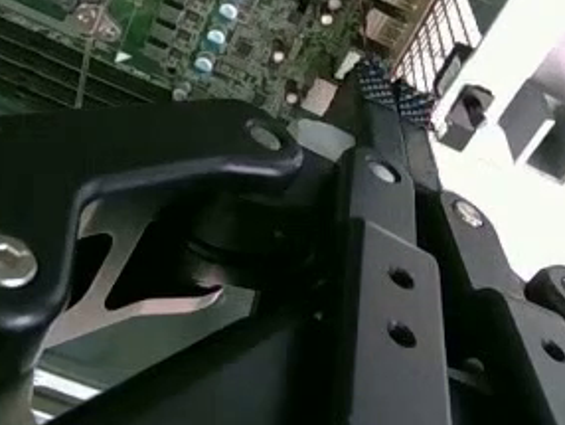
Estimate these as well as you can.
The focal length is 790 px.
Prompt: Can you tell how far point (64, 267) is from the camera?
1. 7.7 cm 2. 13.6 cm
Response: 1

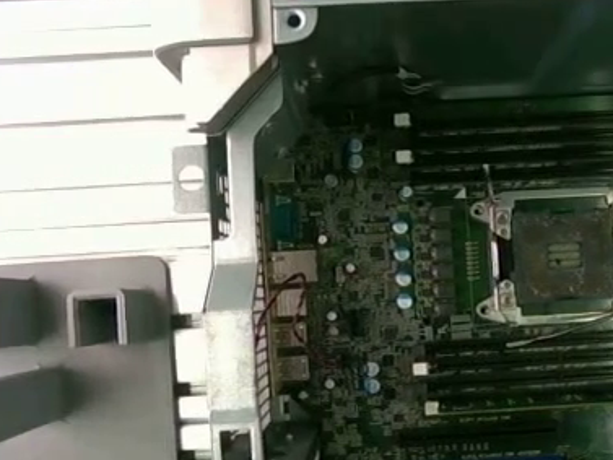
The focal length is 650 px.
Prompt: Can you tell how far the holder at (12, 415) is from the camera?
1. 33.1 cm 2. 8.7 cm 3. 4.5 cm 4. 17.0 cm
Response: 1

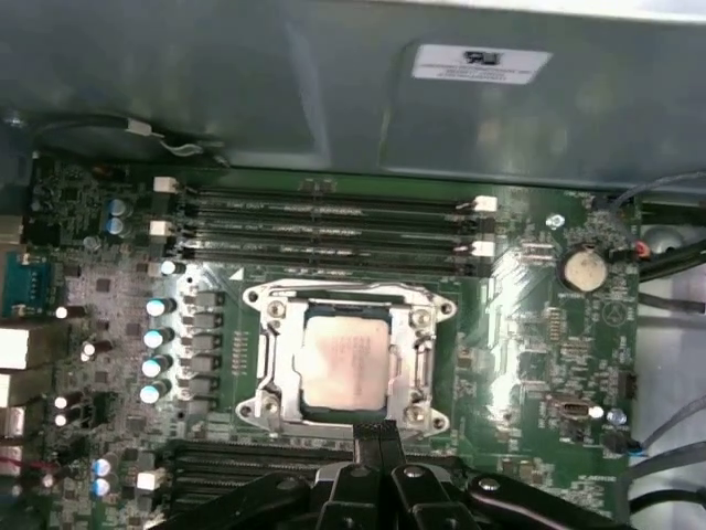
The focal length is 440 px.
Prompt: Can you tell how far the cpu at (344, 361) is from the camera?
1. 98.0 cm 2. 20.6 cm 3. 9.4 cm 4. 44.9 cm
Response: 2

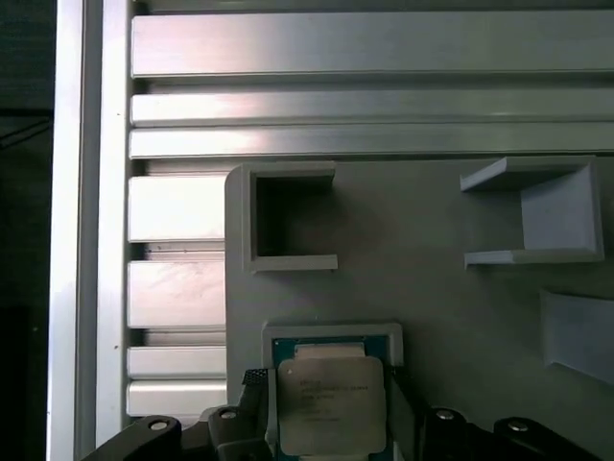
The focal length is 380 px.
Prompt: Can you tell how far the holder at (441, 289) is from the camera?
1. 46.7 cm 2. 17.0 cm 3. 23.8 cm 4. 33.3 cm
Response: 2

